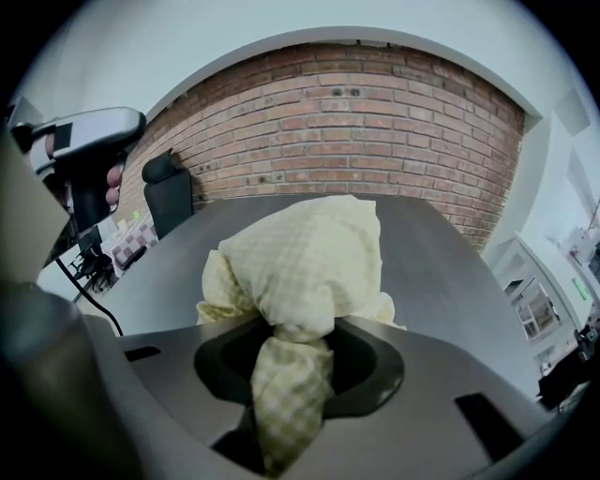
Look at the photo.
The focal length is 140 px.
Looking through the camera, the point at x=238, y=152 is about sixty-one centimetres away.
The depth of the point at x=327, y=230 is nine centimetres.
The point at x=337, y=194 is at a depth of sixty-four centimetres.
